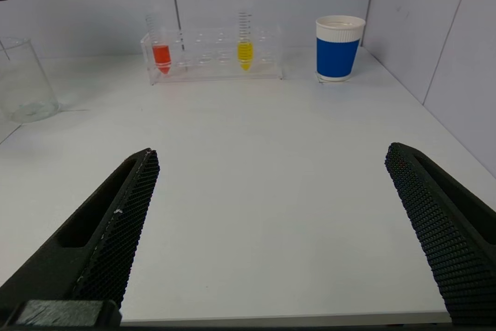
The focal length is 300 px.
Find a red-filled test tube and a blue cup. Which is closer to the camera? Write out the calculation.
Red-filled test tube: pixel (161, 51), depth ≈ 51.6 cm
Blue cup: pixel (340, 28), depth ≈ 45.4 cm
Comparison: 45.4 < 51.6
Closer: blue cup
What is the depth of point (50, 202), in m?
0.31
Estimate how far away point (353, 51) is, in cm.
48.6
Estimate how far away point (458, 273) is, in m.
0.08
